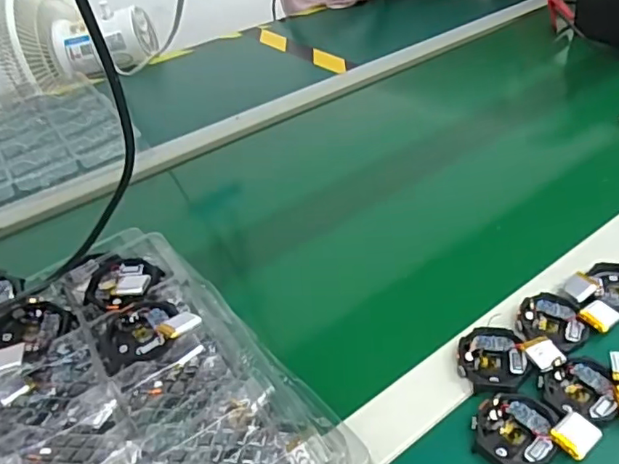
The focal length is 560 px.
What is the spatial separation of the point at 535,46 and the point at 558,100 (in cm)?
10.8

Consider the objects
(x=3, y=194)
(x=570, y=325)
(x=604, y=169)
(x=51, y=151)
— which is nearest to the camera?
(x=570, y=325)

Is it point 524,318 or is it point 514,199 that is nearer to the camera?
point 524,318

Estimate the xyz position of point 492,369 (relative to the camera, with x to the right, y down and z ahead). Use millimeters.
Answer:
(125, 94, 378)

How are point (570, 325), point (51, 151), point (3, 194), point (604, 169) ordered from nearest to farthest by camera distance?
point (570, 325) < point (3, 194) < point (51, 151) < point (604, 169)

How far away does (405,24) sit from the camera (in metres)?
1.248

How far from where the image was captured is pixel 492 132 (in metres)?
1.027

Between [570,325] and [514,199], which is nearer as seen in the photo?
[570,325]

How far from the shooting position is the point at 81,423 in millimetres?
352

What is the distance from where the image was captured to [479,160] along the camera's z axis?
1.027 meters

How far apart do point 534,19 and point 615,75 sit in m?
0.178

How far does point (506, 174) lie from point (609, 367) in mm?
704

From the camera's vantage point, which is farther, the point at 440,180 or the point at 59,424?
the point at 440,180

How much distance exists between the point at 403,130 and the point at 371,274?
0.275m

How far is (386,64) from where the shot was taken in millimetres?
915

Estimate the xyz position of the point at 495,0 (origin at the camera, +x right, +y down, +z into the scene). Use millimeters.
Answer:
(450, -559, 1330)

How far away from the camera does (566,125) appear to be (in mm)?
980

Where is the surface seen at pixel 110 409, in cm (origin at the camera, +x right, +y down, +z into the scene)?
(-12.2, 10.9, 35.7)

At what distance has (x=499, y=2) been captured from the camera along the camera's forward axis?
133.0 centimetres

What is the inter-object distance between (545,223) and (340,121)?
41.0 cm

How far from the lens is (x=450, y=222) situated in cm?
102.3

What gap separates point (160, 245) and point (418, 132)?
69.4 centimetres

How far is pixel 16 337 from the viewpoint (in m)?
0.411
